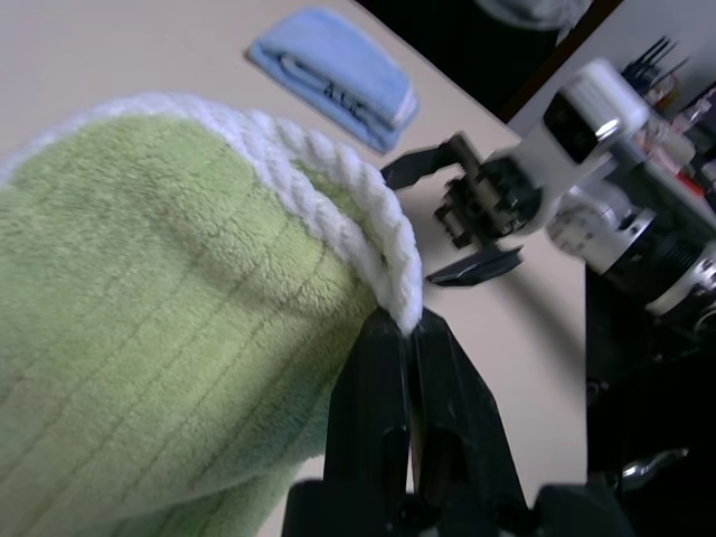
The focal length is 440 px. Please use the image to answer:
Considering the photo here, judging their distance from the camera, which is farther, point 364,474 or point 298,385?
point 298,385

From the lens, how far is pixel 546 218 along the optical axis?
12.11 inches

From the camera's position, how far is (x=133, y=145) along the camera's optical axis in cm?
11.2

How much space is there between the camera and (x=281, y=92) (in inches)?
16.06

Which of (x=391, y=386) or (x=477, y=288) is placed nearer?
(x=391, y=386)

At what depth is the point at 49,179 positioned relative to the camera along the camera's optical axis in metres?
0.11

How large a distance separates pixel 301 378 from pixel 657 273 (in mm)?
317

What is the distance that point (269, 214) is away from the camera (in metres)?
0.11

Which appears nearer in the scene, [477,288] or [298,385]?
[298,385]

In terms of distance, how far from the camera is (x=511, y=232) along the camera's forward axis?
0.30 metres

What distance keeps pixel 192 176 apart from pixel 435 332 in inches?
2.89

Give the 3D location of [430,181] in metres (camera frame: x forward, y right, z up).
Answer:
(0.449, 0.072, 0.095)

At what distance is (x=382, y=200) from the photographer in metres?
0.12

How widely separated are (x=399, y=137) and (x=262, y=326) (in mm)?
401

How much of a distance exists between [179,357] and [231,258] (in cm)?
2.7

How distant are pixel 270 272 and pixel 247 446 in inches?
1.74

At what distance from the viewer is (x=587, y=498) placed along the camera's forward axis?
61 millimetres

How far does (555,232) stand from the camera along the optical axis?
0.35 meters

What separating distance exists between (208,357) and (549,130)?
0.789 ft

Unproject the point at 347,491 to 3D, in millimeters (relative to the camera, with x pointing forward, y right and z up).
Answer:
(63, -2, -31)

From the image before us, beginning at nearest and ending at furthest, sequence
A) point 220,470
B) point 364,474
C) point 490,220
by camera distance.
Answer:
point 364,474 → point 220,470 → point 490,220

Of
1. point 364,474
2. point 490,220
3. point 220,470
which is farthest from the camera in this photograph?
point 490,220

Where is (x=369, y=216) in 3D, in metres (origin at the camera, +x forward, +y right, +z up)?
(0.118, 0.003, 0.016)
